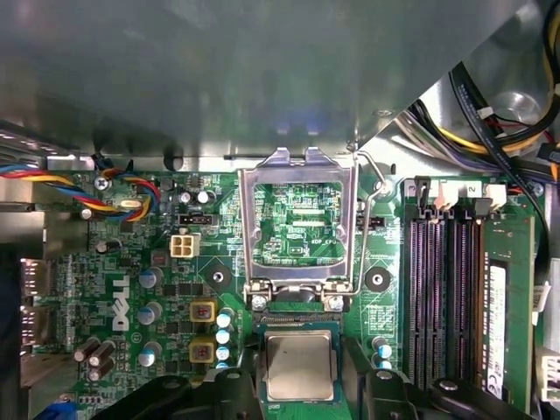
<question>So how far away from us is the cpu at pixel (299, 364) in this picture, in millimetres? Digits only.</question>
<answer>156</answer>
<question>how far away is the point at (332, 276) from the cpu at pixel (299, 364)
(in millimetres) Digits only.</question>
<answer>42</answer>
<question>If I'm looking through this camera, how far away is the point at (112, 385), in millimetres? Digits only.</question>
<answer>164</answer>
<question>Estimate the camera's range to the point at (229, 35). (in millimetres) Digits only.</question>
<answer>56</answer>
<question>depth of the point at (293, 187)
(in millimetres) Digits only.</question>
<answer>165</answer>
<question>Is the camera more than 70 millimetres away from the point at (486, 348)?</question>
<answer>yes</answer>
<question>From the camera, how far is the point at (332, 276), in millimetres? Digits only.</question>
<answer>159</answer>
